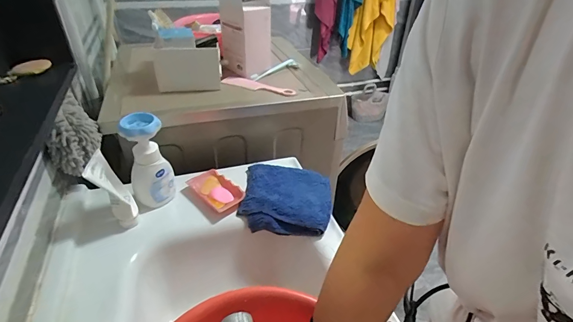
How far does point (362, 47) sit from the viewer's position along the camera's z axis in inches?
94.00

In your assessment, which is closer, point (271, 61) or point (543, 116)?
point (543, 116)

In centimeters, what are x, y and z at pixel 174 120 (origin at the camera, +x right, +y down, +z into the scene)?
(-26.1, -9.4, 76.7)

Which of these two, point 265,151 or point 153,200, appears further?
point 265,151

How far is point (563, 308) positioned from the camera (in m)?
0.195

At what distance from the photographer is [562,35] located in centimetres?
17.8

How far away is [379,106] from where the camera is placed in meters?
2.698

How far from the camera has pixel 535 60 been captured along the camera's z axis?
0.635 feet

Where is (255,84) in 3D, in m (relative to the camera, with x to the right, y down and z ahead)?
(-0.087, -0.215, 0.925)

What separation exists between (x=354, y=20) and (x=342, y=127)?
1.611 metres

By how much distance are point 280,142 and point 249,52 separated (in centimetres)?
26.7

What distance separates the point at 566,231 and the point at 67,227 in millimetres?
705

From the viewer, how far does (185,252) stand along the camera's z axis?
0.640 m

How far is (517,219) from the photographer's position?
8.80 inches

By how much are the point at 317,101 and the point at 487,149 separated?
660 millimetres

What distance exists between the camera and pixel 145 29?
174.8 cm

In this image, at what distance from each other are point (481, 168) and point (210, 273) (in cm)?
54.9

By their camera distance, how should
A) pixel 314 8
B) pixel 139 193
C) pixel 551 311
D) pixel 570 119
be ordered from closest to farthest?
1. pixel 570 119
2. pixel 551 311
3. pixel 139 193
4. pixel 314 8

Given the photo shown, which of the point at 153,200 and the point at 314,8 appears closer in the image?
the point at 153,200

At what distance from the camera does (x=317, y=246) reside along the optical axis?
62.5 cm

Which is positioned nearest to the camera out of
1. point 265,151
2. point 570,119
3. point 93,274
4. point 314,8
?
point 570,119

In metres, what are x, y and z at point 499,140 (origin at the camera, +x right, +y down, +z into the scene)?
(0.141, -0.013, 0.220)
